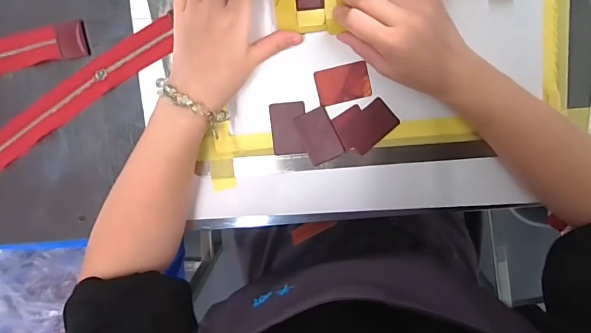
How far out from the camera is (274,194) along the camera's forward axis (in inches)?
18.51

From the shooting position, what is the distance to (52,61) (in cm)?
39.2

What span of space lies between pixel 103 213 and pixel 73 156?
8.0 cm

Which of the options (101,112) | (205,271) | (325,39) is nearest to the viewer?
(325,39)

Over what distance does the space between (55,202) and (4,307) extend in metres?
0.41

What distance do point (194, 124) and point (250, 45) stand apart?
0.09 metres

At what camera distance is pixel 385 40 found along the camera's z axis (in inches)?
12.52

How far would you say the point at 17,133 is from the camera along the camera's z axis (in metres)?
0.41

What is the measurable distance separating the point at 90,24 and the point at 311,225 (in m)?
0.33

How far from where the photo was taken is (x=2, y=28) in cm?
39.8

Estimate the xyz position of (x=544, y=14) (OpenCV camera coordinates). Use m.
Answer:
(0.241, -0.147, 0.359)

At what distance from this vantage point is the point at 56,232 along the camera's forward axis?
43.5 cm

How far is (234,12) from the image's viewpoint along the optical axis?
32.4cm

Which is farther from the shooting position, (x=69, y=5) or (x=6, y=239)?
(x=6, y=239)

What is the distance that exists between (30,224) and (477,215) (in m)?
0.56

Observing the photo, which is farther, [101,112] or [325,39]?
[101,112]

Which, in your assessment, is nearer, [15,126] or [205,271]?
[15,126]

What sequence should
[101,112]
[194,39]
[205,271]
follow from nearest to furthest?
[194,39] < [101,112] < [205,271]

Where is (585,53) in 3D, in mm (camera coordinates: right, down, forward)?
(285, -111, 364)

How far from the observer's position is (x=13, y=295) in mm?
702

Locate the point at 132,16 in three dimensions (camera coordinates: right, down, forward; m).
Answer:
(-0.154, -0.144, 0.377)

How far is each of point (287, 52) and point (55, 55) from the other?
221mm

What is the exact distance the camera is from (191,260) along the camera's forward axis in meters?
1.23
